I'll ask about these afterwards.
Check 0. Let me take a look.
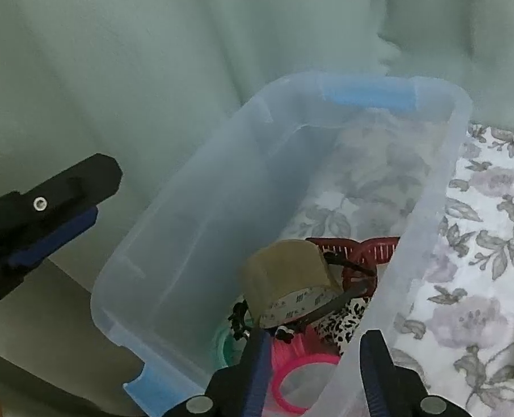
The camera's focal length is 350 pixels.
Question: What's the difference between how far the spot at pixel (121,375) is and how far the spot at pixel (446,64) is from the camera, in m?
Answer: ~0.092 meters

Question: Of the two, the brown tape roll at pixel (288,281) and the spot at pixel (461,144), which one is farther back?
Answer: the brown tape roll at pixel (288,281)

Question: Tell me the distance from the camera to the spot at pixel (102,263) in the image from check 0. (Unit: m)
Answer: ~0.313 meters

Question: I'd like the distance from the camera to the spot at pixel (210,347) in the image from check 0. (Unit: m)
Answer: ~0.337 meters

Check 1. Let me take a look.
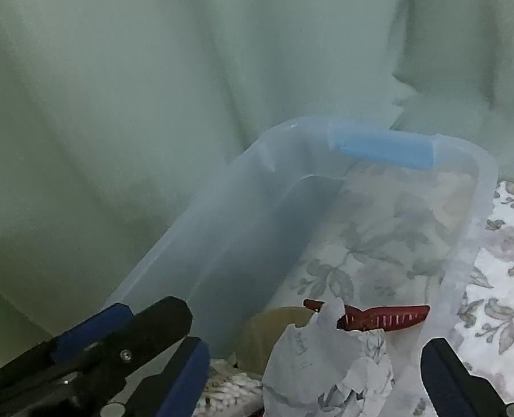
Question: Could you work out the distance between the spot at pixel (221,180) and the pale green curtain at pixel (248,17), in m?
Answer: ~0.198 meters

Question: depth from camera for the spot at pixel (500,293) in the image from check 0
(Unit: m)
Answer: ~0.268 meters

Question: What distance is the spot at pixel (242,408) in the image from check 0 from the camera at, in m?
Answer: ~0.077 meters

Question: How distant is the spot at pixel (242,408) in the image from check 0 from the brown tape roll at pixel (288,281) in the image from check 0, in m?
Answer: ~0.209 meters

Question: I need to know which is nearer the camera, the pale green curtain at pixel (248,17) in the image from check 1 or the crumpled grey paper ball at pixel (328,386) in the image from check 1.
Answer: the crumpled grey paper ball

